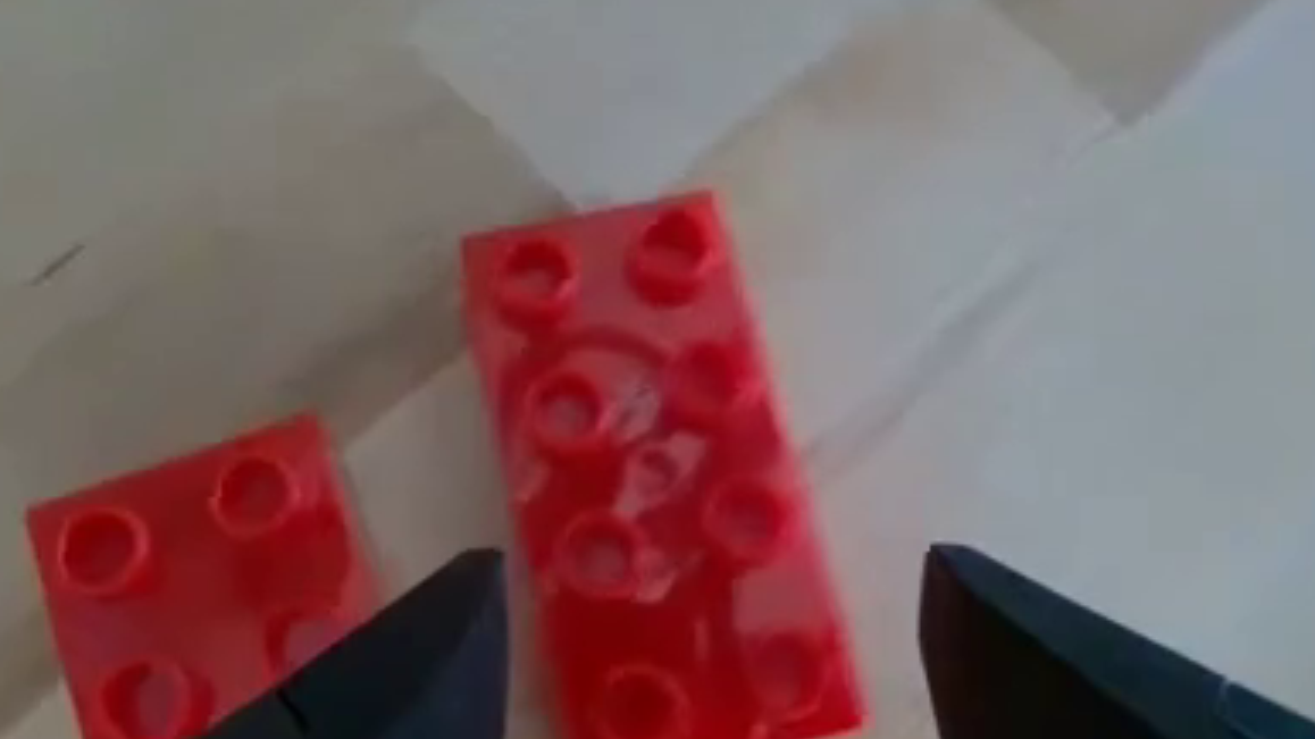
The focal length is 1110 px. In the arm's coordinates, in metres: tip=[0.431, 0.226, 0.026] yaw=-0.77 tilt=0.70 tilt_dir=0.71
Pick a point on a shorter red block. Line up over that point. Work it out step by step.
Shorter red block: pixel (666, 498)
Going straight down, the gripper lands at: (717, 605)
Gap right in the image ≈ -0.005 m
Gap up in the image ≈ 0.011 m
Image right, in the arm's axes = (cos(yaw), sin(yaw)) = (cos(-0.77), sin(-0.77)) = (0.718, -0.696)
Image up, in the arm's axes = (-sin(yaw), cos(yaw)) = (0.696, 0.718)
Move = gap right * image right + gap up * image up = -0.005 * (0.718, -0.696) + 0.011 * (0.696, 0.718) = (0.004, 0.011) m
Goal = tip + move = (0.431, 0.226) + (0.004, 0.011) = (0.435, 0.237) m
Length of the move = sqrt(0.004^2 + 0.011^2) = 0.012 m
Lined up before moving (within 0.02 m)? 0.012 < 0.02, so yes
